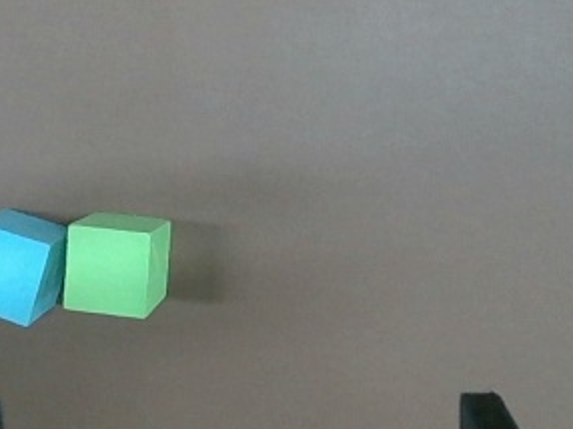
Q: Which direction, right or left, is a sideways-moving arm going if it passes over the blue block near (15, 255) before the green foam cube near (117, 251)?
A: Right.
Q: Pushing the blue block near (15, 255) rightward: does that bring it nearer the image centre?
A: Yes.
